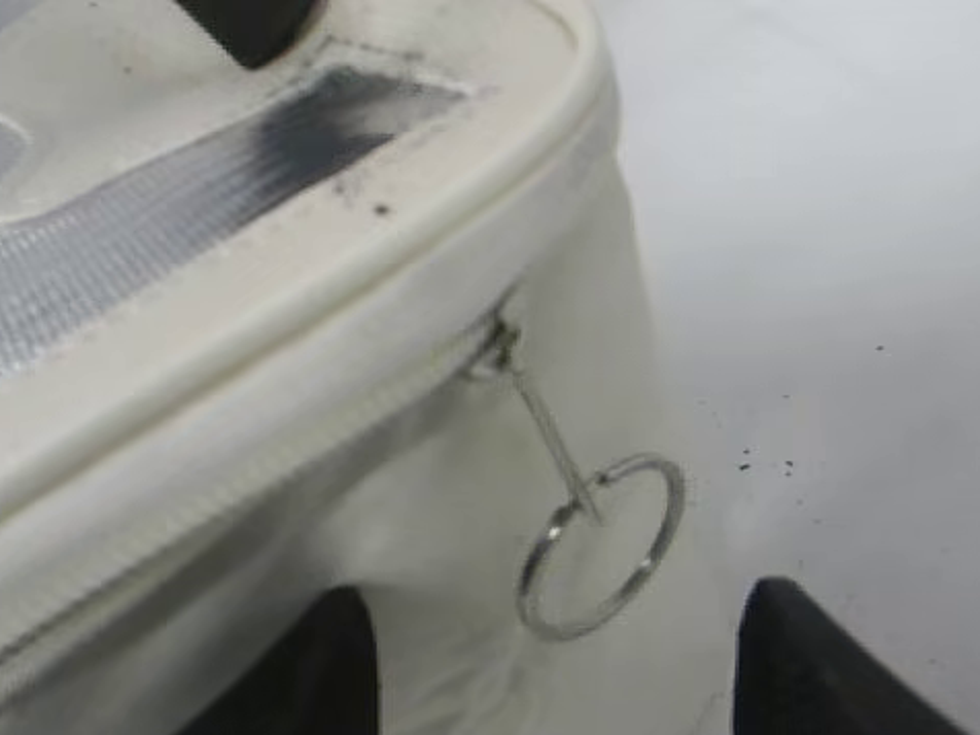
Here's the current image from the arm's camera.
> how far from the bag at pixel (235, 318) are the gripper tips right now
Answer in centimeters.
Around 5 centimeters.
